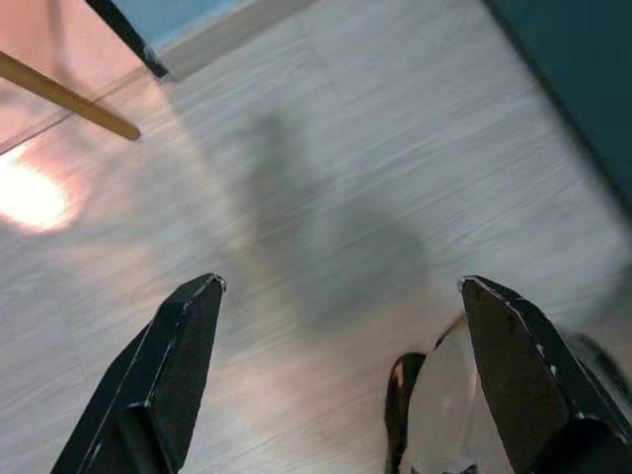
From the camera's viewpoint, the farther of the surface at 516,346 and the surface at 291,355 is the surface at 291,355.
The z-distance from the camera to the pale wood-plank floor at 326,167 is 55.5 centimeters.
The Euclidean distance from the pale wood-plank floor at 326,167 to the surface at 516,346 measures 48.9 centimeters.
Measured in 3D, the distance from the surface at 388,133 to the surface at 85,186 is 45.4 centimeters.
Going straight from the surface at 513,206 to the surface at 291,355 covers 35.3 centimeters.
